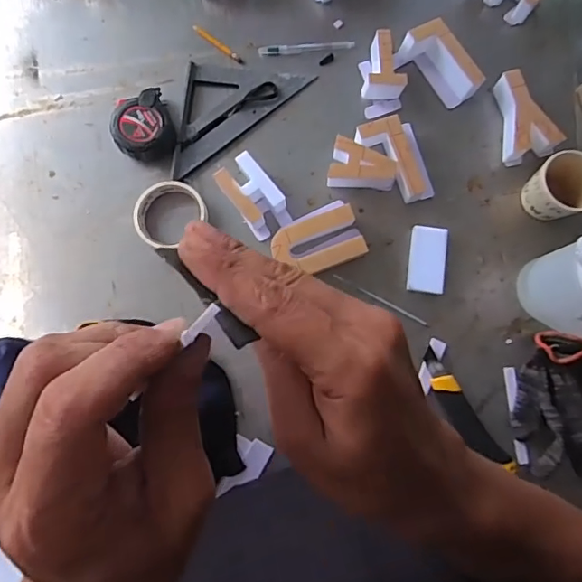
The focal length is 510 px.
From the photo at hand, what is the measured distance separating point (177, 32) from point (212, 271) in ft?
2.110

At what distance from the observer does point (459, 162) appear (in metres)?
0.690

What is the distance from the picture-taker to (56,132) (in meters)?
0.704

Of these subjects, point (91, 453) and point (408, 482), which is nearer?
point (91, 453)

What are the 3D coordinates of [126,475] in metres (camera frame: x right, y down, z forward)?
(-0.057, 0.062, 0.193)

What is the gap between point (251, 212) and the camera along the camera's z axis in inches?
25.29

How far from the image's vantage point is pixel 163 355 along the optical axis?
0.587ft

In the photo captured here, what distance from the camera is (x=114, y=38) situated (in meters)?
0.712

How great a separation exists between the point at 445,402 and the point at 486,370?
0.221 ft

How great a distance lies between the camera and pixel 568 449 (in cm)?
64.1

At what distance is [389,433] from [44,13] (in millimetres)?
811

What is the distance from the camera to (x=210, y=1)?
28.42 inches

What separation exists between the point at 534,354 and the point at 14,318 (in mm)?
655

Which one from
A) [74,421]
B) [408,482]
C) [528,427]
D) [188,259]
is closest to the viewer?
[74,421]

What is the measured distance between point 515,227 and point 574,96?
0.223 metres

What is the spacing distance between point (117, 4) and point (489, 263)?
2.162 ft

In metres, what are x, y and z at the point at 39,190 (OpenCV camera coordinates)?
(-0.342, -0.141, 0.693)

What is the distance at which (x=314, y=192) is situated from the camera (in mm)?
682

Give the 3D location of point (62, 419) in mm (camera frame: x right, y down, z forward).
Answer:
(-66, 36, 157)

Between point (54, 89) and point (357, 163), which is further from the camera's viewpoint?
point (54, 89)

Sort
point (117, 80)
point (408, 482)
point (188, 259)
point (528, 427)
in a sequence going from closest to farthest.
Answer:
point (188, 259), point (408, 482), point (528, 427), point (117, 80)

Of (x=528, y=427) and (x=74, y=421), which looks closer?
(x=74, y=421)

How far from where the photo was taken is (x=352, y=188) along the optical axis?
2.210ft
